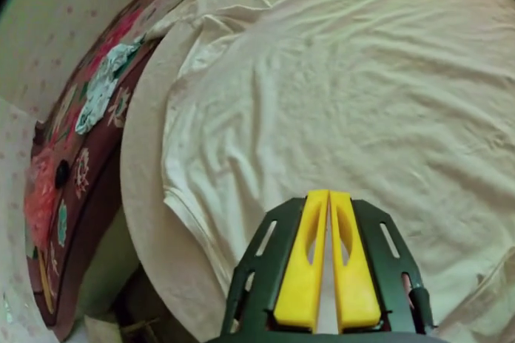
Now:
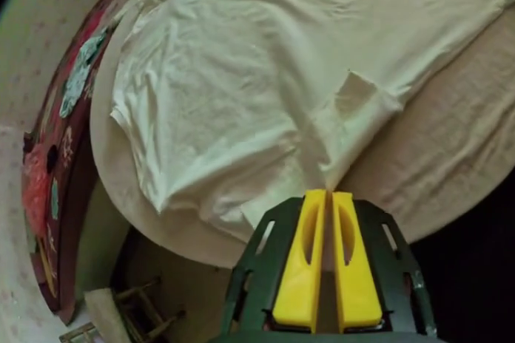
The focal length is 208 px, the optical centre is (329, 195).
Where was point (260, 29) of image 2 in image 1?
[421, 151]
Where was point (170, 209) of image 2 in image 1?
out of view
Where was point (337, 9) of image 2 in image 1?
[498, 146]
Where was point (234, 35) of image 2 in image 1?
[386, 146]
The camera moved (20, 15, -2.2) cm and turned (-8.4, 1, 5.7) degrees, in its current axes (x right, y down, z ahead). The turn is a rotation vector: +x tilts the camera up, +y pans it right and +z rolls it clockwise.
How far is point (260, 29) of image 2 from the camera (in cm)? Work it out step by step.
Same point in image 1: (421, 151)
Lens distortion: too large to triangulate
Depth by eye ≈ 24.0 cm
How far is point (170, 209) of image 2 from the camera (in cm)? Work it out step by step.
Same point in image 1: out of view, so can't triangulate
Depth by eye ≈ 23.9 cm
